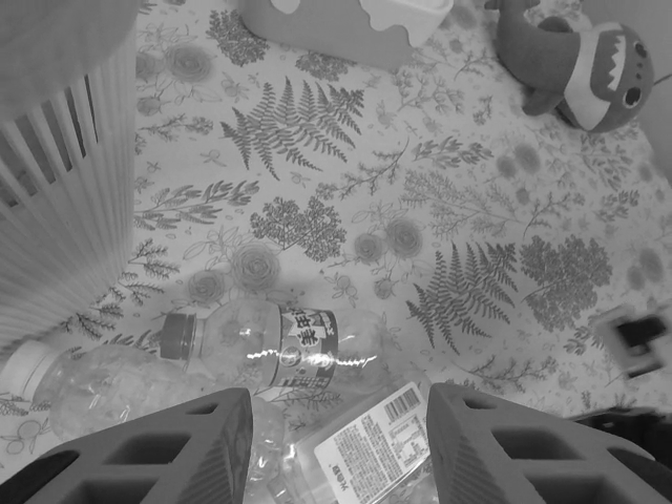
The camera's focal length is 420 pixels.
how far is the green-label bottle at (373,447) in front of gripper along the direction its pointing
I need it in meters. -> 0.136
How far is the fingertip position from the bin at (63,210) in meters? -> 0.120
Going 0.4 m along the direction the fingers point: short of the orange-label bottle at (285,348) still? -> Nope.
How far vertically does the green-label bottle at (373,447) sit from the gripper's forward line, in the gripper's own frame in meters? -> down: 0.179
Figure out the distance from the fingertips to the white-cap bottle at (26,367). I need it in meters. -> 0.223
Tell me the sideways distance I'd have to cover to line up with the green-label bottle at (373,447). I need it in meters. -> right: 0.026
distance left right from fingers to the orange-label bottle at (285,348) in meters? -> left: 0.034
